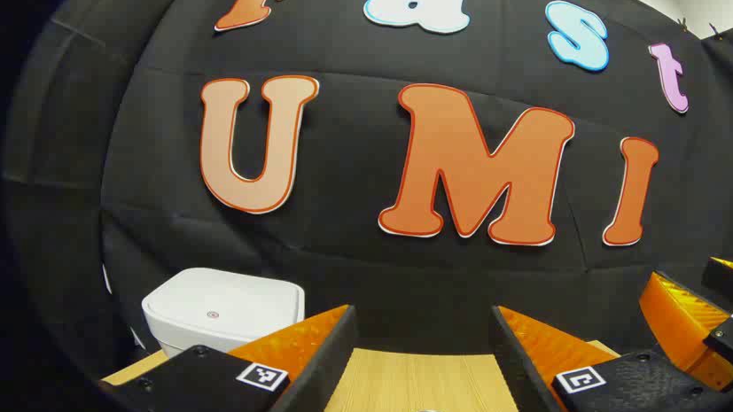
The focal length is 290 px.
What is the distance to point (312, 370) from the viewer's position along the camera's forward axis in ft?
0.286

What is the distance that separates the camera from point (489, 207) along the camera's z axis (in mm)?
515

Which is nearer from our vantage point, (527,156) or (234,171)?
(527,156)

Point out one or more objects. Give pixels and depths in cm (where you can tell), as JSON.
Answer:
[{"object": "wooden table", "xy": [389, 387], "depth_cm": 53.3}, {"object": "white garbage bin", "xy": [221, 312]}]

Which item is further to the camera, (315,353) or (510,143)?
(510,143)

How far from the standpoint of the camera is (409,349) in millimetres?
608

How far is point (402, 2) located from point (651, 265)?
101.9 cm

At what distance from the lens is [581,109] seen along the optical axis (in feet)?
1.495

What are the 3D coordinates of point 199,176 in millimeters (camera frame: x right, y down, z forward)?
(-430, -70, 633)

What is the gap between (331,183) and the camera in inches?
22.43

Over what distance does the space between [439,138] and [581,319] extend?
2.080 ft

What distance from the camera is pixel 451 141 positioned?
508 mm

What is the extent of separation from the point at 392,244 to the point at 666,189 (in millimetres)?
742

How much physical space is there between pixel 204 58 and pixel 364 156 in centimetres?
58.3

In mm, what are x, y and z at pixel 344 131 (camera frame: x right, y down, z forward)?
(-48, -167, 549)

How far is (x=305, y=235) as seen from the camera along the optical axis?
59.7cm

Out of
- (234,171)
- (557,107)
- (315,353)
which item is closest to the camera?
(315,353)

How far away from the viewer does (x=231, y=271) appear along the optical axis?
2.097ft
